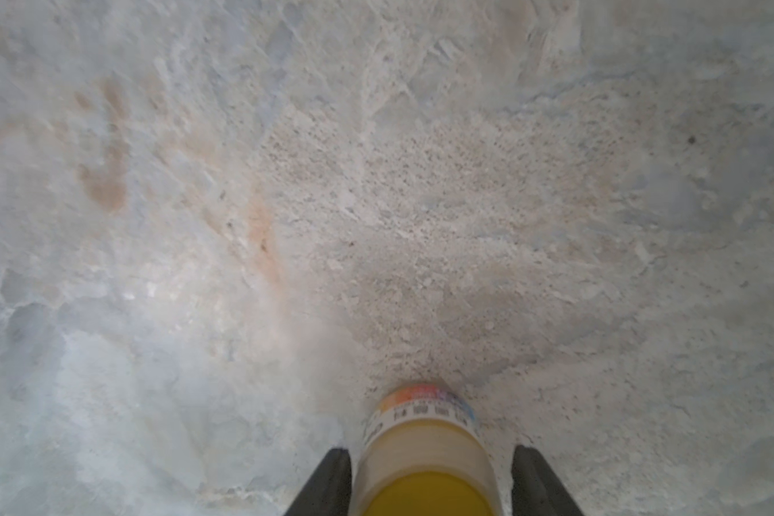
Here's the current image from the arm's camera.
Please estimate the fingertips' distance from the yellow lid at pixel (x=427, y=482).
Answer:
1.8 centimetres.
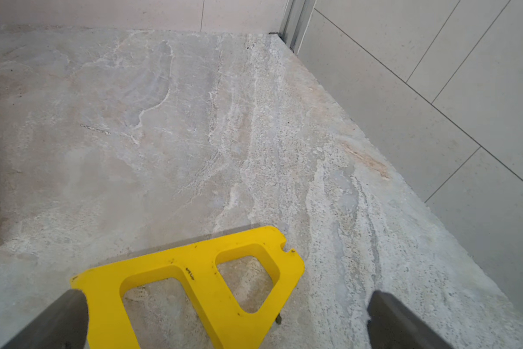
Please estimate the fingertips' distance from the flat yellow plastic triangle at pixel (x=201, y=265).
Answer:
8.5 centimetres.
